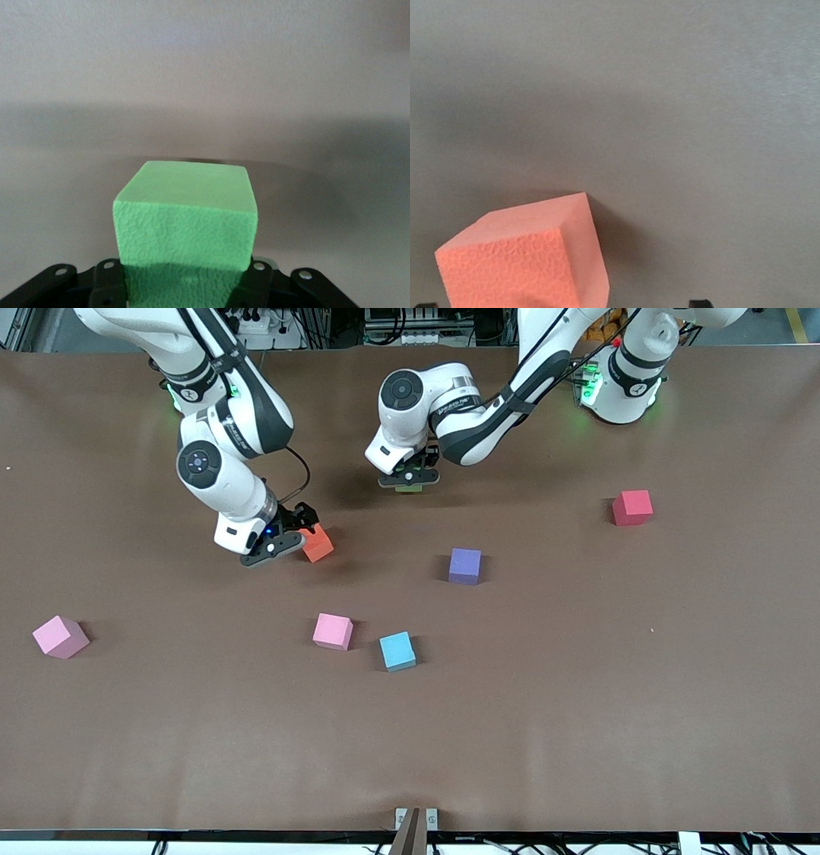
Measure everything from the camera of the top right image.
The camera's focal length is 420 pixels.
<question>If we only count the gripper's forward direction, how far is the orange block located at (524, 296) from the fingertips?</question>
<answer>0.009 m</answer>
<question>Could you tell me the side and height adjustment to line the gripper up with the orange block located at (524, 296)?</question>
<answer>0.018 m to the left; 0.000 m up</answer>
